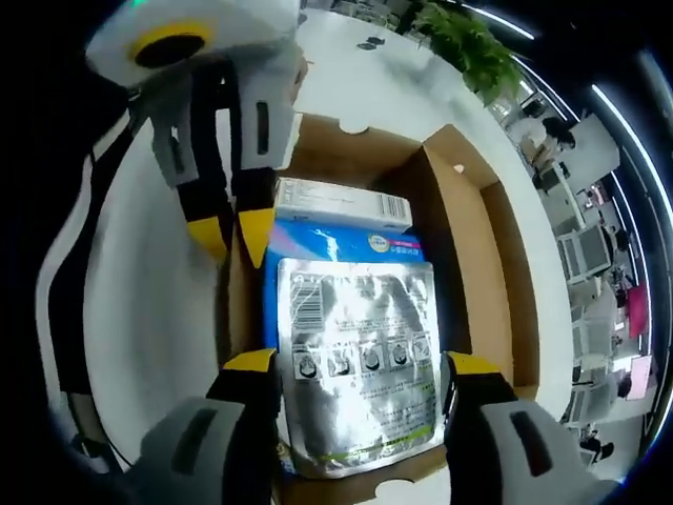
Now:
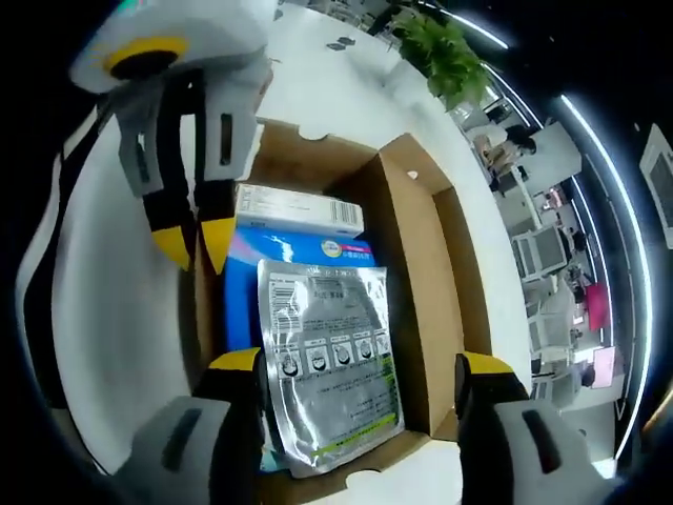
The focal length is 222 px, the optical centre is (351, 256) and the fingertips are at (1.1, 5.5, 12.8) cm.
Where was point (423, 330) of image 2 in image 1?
[473, 334]
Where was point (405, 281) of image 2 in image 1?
[455, 279]
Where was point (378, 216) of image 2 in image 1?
[426, 210]
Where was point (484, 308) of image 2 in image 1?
[534, 311]
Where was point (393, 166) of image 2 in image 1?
[439, 160]
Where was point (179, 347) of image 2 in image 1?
[214, 344]
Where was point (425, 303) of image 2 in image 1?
[475, 304]
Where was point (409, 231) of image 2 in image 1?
[459, 227]
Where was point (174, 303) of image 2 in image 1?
[211, 299]
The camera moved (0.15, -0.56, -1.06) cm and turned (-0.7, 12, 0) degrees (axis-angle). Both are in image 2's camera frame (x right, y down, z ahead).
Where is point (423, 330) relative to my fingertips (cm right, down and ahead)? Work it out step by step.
Match in image 1: (473, 334)
Lens distortion: too large to triangulate
Estimated depth ≈ 17.6 cm
Right of the camera ≈ 6.2 cm
Down from the camera ≈ 6.4 cm
Offset = (right, down, depth) − fingertips = (6.2, 6.4, 17.6) − (1.1, 5.5, 12.8) = (5.1, 0.9, 4.8) cm
Between the fingers? no
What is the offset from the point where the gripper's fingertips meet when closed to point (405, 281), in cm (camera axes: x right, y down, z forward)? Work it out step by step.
Match in image 1: (455, 279)
Lens distortion: small
Without the rotation = (455, 279) rotated by (0.7, -12, 0) degrees = (403, 275)
Parallax in y = 275 − 281 = -6 px, too small to triangulate
Estimated depth ≈ 18.6 cm
Right of the camera ≈ 4.7 cm
Down from the camera ≈ 2.2 cm
Offset = (right, down, depth) − fingertips = (4.7, 2.2, 18.6) − (1.1, 5.5, 12.8) = (3.6, -3.3, 5.8) cm
Between the fingers? no
